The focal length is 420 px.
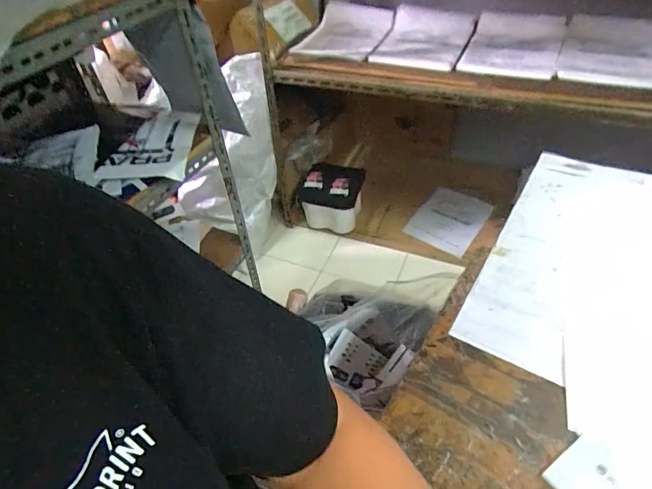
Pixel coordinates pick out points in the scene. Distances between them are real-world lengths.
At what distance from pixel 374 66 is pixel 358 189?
51.4 centimetres

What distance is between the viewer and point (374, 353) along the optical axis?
2.946 ft

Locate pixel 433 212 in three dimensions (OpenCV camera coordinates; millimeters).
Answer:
(509, -151, 1987)

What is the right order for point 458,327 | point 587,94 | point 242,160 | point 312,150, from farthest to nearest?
1. point 312,150
2. point 242,160
3. point 587,94
4. point 458,327

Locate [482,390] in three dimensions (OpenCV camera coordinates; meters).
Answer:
(0.184, 0.171, 0.493)

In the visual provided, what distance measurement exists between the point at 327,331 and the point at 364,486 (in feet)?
1.434

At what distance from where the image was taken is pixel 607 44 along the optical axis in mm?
1429

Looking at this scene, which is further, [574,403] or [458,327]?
[458,327]

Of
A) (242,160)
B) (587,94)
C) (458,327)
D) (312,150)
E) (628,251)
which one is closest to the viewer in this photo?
(458,327)

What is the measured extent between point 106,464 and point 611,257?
689 millimetres

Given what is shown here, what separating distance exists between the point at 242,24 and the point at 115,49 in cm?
47.3

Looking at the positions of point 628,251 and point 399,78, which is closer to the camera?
point 628,251

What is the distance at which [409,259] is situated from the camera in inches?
68.56

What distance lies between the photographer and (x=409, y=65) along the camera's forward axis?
1.443m

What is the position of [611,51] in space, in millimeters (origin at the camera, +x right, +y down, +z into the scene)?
(982, -665, 1448)

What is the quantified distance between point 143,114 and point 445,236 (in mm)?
1295

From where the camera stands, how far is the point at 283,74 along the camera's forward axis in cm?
146.1

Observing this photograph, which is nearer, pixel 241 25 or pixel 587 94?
pixel 587 94

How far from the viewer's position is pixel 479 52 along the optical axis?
152.0 cm

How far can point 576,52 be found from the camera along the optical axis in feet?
5.016

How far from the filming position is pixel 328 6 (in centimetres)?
167.3

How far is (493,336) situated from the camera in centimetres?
54.3

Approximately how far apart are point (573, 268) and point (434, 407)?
30.6cm
